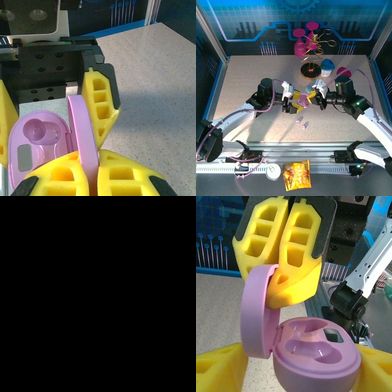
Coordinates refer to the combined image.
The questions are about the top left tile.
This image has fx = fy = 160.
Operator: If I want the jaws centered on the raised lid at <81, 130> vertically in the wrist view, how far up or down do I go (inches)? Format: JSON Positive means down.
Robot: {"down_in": -1.0}
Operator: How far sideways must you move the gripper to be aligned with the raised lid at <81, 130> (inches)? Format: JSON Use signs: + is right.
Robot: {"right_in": -0.2}
